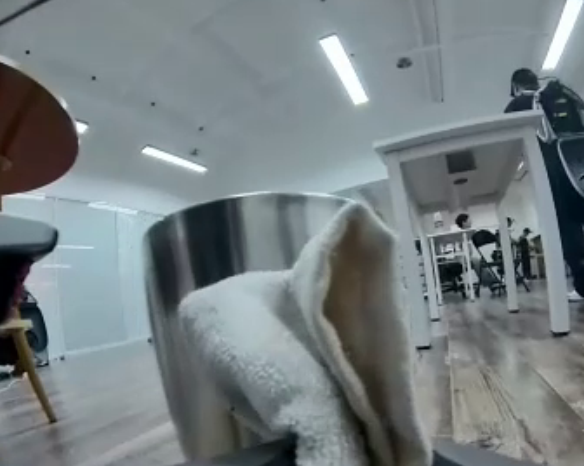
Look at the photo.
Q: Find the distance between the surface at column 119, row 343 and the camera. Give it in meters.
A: 3.867 m
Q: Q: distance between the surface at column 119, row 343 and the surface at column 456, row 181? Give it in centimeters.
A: 496.1 cm
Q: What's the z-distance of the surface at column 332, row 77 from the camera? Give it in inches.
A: 156.3 in
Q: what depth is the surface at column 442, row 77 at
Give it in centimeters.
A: 355.3 cm
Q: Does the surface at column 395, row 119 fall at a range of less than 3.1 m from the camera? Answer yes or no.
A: No
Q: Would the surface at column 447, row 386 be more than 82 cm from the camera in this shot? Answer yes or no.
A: No
